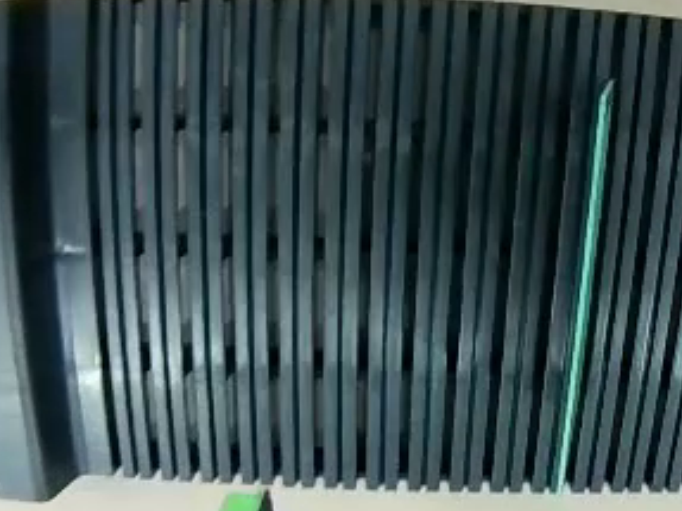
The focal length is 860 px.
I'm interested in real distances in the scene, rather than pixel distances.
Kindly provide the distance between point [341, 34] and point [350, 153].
Measured point to point, point [341, 34] and point [350, 153] are 3.9 cm apart.

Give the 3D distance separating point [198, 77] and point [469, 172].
The Euclidean distance from point [198, 77] to point [469, 172] measures 9.5 cm.

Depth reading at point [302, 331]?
Point [302, 331] has a depth from the camera of 29.6 cm.

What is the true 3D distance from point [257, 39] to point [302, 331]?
The estimated distance from point [302, 331] to point [257, 39] is 10.0 cm.

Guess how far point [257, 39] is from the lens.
The range from the camera to point [257, 39] is 26.9 cm.

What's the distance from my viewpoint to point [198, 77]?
The scene depth at point [198, 77] is 27.5 cm.

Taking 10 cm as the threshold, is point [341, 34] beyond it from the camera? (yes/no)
yes

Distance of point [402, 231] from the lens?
Relative to the camera, point [402, 231] sits at a depth of 28.5 cm.

